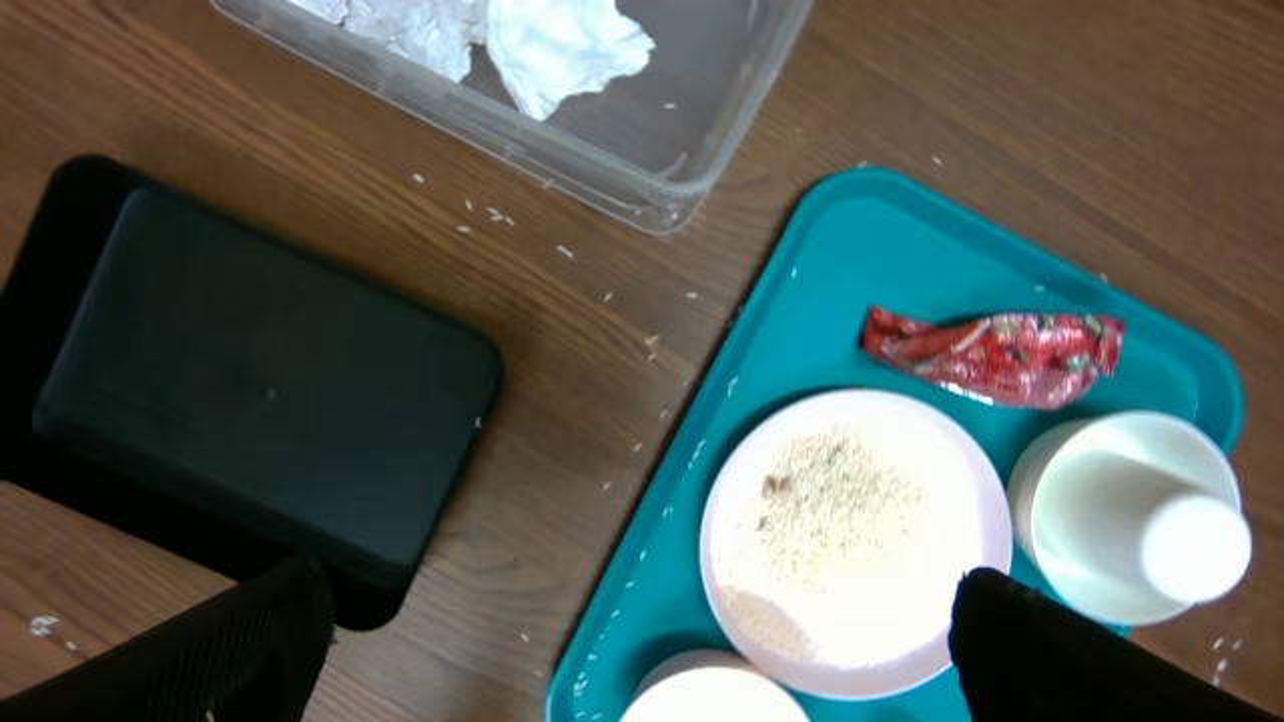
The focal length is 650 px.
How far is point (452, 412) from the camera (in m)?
0.396
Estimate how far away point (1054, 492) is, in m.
0.357
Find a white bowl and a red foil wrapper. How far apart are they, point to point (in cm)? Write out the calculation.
White bowl: at (1130, 524), depth ~ 32.7 cm
Red foil wrapper: at (1014, 359), depth ~ 37.1 cm
Offset across the image ~ 9.0 cm
Depth offset = 37.1 - 32.7 = 4.4 cm
Straight-line distance = sqrt(offset across the image**2 + depth offset**2) = sqrt(9.0**2 + 4.4**2) = 10.0 cm
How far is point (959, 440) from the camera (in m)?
0.381
